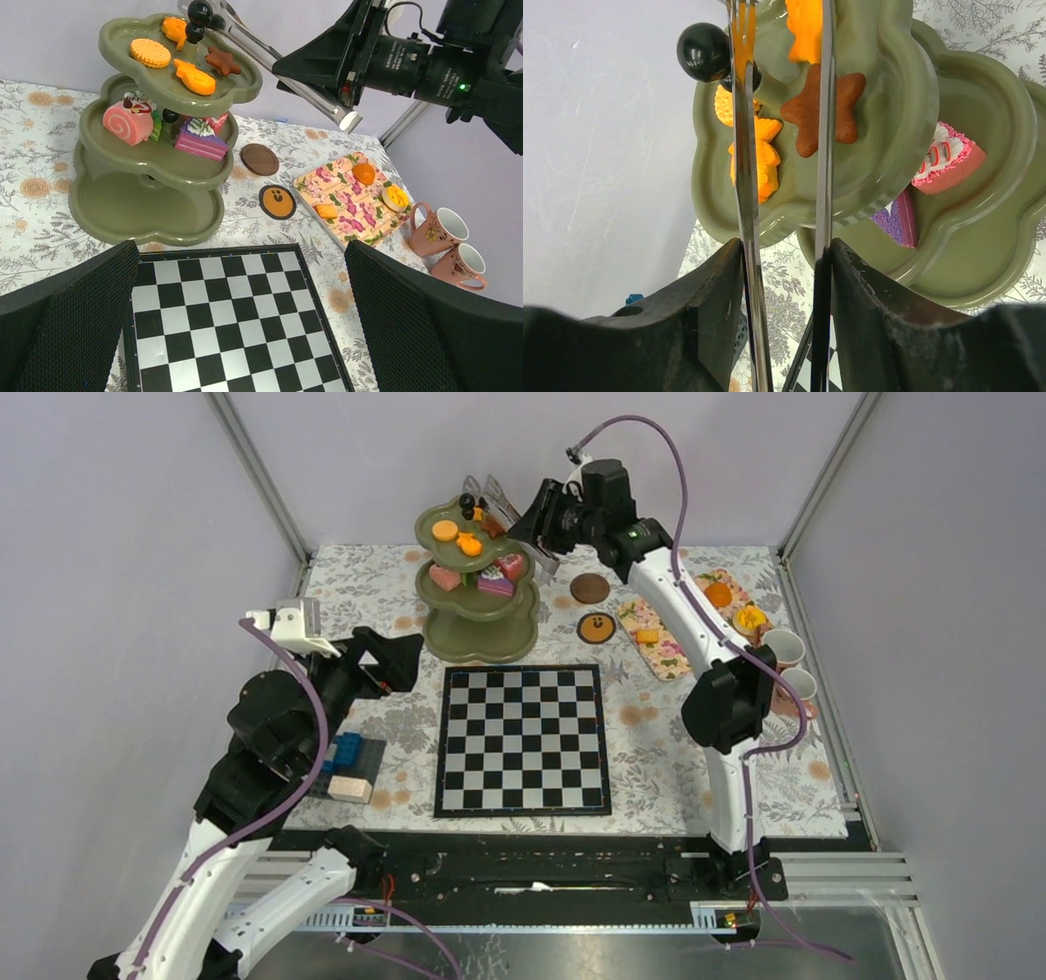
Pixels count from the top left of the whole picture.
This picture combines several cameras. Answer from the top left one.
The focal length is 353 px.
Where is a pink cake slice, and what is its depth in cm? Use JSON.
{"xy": [201, 141], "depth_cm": 49.5}
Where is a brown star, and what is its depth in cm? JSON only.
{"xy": [223, 59], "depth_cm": 45.3}
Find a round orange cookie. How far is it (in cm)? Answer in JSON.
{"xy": [149, 53], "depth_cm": 40.7}
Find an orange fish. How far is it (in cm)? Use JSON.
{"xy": [195, 77], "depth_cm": 40.3}
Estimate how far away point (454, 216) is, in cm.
76.0
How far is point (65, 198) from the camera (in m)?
0.54
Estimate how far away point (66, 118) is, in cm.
62.8
